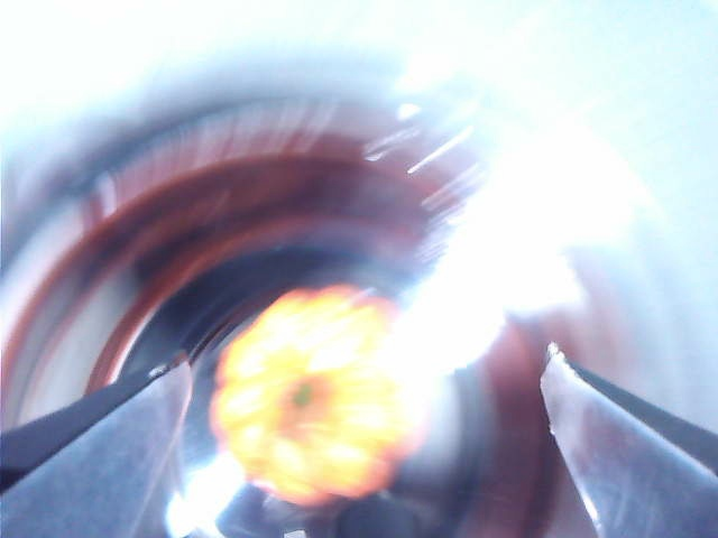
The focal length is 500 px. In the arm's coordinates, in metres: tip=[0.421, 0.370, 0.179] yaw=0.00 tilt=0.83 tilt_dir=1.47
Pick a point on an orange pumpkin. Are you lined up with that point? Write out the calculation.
Orange pumpkin: pixel (302, 409)
Going straight down, the gripper lands at: (349, 403)
Error right in the image ≈ -0.016 m
Error up in the image ≈ -0.002 m
Image right, in the arm's axes = (cos(yaw), sin(yaw)) = (cos(0.00), sin(0.00)) = (1.000, 0.000)
Image up, in the arm's axes = (-sin(yaw), cos(yaw)) = (0.000, 1.000)
Move = error right · image right + error up · image up = -0.016 · (1.000, 0.000) + (-0.002) · (0.000, 1.000) = (-0.016, -0.002) m
Target = tip + move = (0.421, 0.370) + (-0.016, -0.002) = (0.405, 0.368) m
Length of the move = √((-0.016)² + (-0.002)²) = 0.016 m
Lined up (within 0.02 m)? 0.016 < 0.02, so yes
